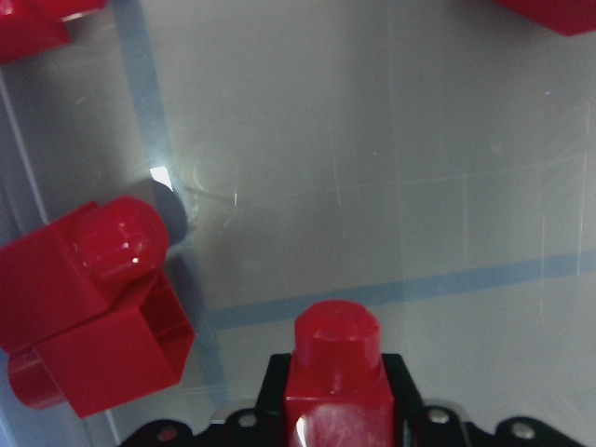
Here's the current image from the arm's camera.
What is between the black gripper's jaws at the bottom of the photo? A red block
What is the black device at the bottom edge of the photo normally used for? It is normally used to grip and pick up objects.
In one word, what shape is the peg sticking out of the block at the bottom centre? Cylindrical
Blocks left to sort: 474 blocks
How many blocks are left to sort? There are 474 blocks left to sort.
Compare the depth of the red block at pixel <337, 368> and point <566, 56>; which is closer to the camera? the red block at pixel <337, 368>
